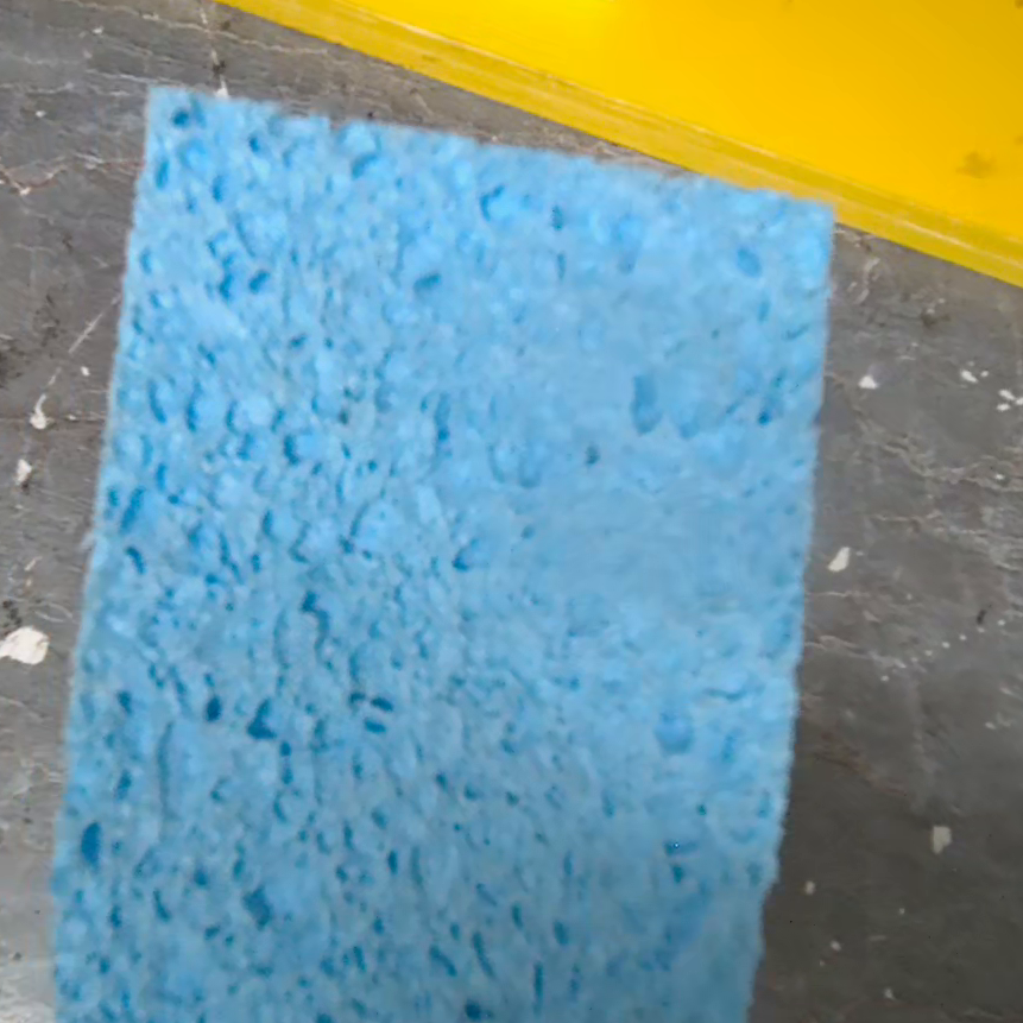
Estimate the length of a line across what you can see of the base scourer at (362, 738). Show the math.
True span ≈ 7.4 cm
Opposite edges: (73, 701), (784, 792)
Apparent span = √((784 − 73)² + (792 − 701)²) = 717 px
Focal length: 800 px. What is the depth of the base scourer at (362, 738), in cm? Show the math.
Depth = focal length × true span / apparent span = 800 × 7.4 / 717 = 8.3 cm
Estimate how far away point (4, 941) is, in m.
0.164
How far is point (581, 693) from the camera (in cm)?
8.2
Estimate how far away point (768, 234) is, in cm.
8.7
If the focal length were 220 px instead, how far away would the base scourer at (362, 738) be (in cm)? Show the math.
Depth = focal length × true span / apparent span = 220 × 7.4 / 717 = 2.3 cm
